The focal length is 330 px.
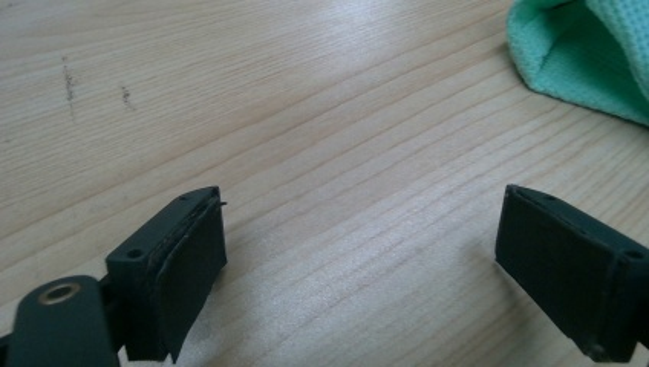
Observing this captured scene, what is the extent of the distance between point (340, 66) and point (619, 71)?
0.376ft

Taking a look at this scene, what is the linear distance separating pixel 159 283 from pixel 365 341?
5.9 cm

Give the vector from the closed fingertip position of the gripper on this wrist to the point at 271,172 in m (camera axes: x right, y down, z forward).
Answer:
(-0.029, -0.012, 0.007)

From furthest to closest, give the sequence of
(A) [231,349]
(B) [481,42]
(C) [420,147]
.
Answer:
(B) [481,42] > (C) [420,147] > (A) [231,349]

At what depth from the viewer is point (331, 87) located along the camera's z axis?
0.458 ft

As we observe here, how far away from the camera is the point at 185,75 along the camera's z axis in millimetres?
145

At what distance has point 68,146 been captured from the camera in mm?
128

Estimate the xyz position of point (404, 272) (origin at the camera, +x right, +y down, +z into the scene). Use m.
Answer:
(0.025, 0.028, 0.102)

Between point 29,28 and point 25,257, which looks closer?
point 25,257

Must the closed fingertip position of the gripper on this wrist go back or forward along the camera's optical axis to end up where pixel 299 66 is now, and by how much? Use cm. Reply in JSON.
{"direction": "forward", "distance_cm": 3.2}

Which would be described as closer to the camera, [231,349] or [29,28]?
[231,349]

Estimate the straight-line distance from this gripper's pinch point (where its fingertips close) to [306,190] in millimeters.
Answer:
17

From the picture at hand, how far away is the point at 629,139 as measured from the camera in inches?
4.89

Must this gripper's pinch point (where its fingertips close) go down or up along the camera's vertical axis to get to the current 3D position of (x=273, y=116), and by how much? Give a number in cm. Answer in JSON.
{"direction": "up", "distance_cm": 3.4}

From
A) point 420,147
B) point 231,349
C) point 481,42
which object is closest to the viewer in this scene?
point 231,349

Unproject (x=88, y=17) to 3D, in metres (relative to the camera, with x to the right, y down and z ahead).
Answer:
(-0.120, -0.084, 0.167)

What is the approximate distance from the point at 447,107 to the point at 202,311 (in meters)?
0.12

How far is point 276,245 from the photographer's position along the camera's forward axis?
10.7 cm

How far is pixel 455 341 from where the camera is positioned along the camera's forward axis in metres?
0.09

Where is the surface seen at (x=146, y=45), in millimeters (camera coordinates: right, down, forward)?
(-84, -66, 156)

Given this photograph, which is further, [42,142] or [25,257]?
[42,142]

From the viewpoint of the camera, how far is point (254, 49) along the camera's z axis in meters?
0.15

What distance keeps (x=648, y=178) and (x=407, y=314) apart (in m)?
0.10

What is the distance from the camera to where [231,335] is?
0.311 ft

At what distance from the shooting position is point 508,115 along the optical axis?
131 millimetres

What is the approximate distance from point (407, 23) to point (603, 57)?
84 mm

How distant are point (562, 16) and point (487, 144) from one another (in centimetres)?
7.4
